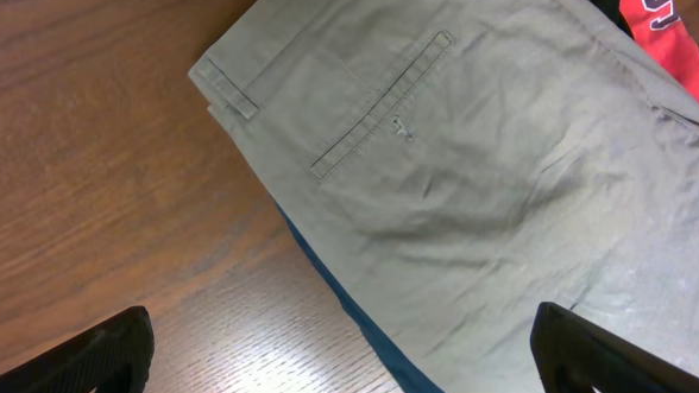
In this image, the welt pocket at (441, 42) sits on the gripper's right.
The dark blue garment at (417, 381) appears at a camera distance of 307 millimetres.
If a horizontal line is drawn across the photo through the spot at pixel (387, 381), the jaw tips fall above it.
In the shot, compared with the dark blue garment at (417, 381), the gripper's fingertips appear higher.
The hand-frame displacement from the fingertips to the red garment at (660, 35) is 268 millimetres to the right, 61 millimetres up and 278 millimetres forward.
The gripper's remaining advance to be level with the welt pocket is 220 millimetres.
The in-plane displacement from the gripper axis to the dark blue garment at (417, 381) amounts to 62 millimetres to the right and 192 millimetres down.
